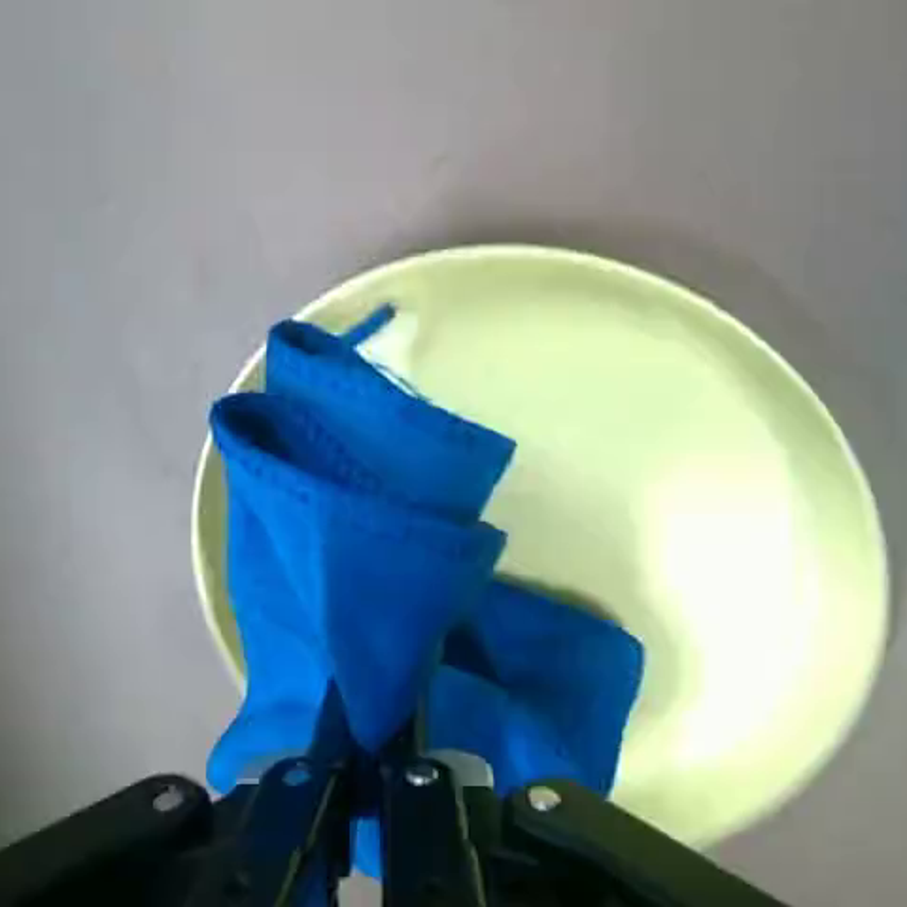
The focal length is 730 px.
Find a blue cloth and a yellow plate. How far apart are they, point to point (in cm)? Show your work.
Blue cloth: pixel (365, 552), depth ≈ 13.5 cm
Yellow plate: pixel (684, 486), depth ≈ 18.6 cm
Offset in the image plane ≈ 7.8 cm
Depth offset = 18.6 − 13.5 = 5.1 cm
Distance = √(offset in the image plane² + depth offset²) = √(7.8² + 5.1²) = 9.3 cm
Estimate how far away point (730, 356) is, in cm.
17.1
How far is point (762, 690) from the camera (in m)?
0.20
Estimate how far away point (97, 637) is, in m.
0.27
